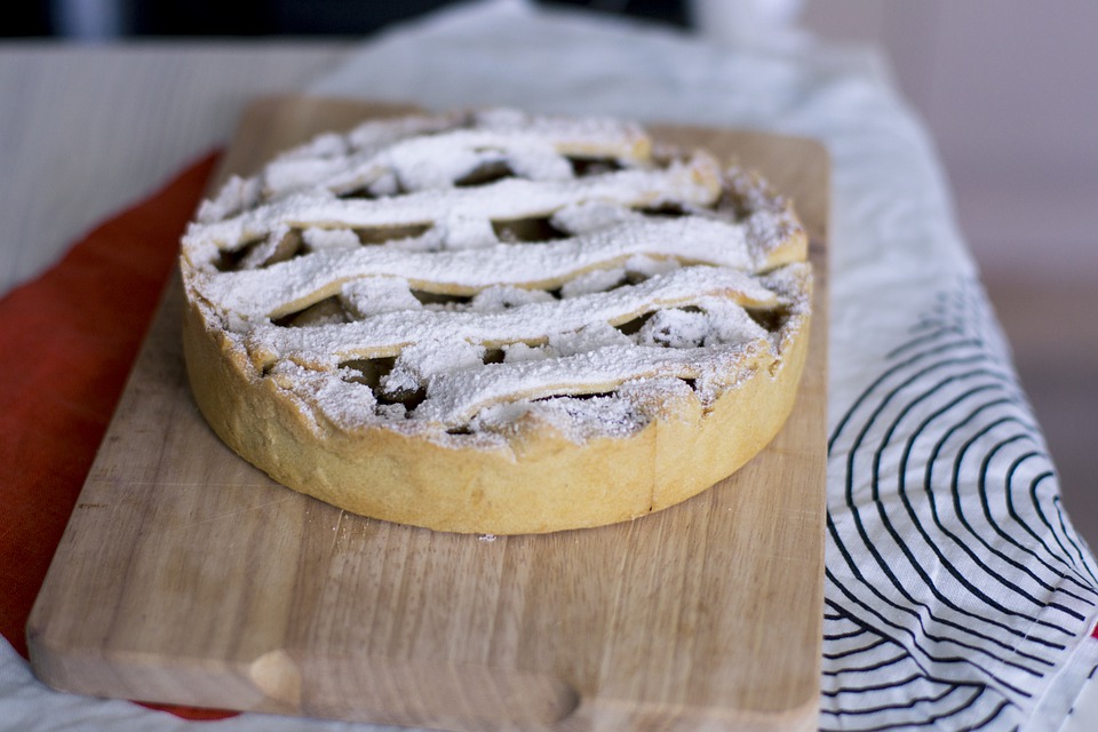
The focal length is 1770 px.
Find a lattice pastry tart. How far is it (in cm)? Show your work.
Position in the image: (496, 320)
Edges: (185, 320), (808, 325)
Size in the image = √((808 − 185)² + (325 − 320)²) = 623 px
True size ≈ 22.5 cm
Depth = focal length × true size / size in the image = 1770 × 22.5 / 623 = 63.9 cm
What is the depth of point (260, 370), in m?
0.615
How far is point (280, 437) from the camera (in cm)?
61.2
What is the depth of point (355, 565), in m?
0.601
